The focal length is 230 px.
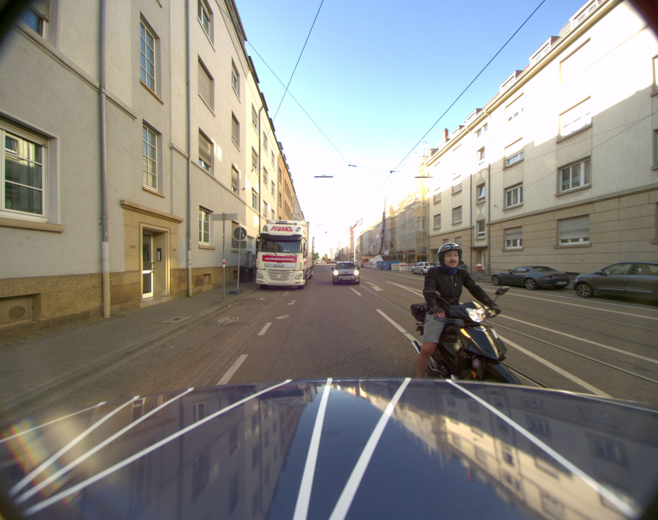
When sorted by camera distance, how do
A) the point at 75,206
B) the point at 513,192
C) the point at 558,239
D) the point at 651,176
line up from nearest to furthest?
the point at 75,206, the point at 651,176, the point at 558,239, the point at 513,192

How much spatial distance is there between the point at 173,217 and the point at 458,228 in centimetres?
2527

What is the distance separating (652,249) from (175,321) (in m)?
18.9

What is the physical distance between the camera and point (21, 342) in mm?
4063

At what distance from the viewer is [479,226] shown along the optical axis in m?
21.7

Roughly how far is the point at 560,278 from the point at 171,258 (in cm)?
1723

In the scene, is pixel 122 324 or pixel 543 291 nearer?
pixel 122 324

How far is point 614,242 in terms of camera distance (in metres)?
11.5

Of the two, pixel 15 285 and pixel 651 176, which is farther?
pixel 651 176

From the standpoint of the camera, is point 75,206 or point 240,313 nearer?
point 75,206

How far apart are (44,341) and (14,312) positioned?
70cm

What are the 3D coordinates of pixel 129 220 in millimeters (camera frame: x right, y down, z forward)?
(-5551, -1173, 6373)

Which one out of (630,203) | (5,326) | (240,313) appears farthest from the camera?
(630,203)

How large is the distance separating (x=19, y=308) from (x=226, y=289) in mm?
8378

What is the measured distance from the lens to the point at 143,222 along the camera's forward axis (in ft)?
22.6

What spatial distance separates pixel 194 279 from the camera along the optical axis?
963cm

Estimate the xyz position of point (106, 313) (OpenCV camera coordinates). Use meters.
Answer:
(-5.38, 1.23, 5.55)

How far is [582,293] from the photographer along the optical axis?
969 cm

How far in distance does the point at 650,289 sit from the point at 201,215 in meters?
17.1

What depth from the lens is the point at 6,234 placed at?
3.83m

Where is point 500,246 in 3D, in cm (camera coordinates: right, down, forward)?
(1390, -129, 1892)

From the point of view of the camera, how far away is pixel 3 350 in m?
3.82

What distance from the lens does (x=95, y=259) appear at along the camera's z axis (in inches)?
212
